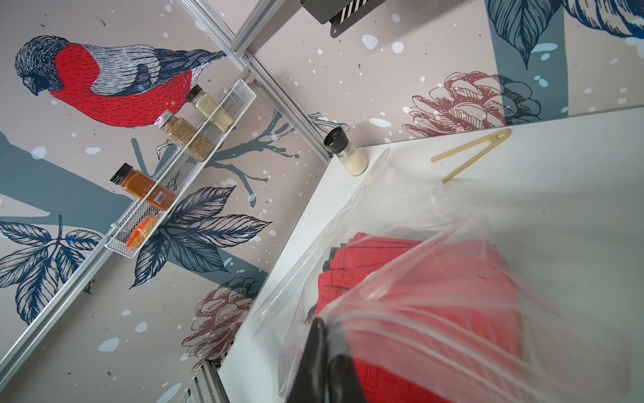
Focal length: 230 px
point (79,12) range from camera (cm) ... 46.8
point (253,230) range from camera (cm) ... 73.0
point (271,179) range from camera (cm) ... 76.1
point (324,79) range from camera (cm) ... 62.6
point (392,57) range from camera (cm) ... 49.0
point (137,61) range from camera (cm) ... 52.9
